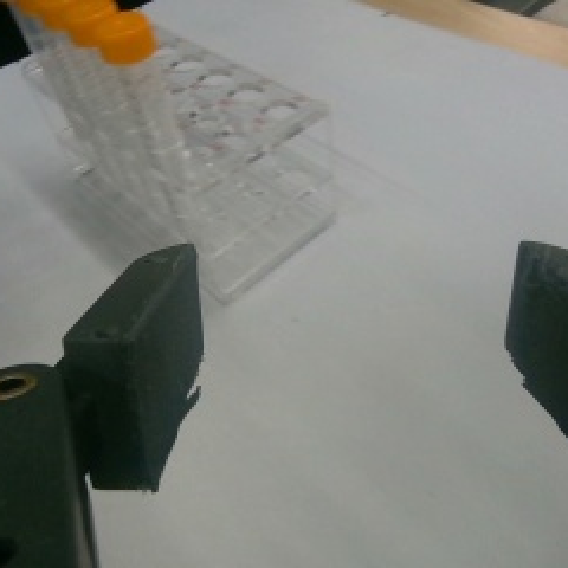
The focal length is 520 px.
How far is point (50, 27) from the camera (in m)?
0.210
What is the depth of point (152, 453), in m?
0.077
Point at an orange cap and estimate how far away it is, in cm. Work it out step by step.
Location: (126, 39)
Opposite edges: (101, 47), (152, 29)
Size in the image = sqrt((152 - 101)^2 + (47 - 29)^2) = 54 px
Physical size: about 2.0 cm
Depth = focal length * physical size / size in the image = 520 * 2.0 / 54 = 19.3 cm
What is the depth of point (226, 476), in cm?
19.9
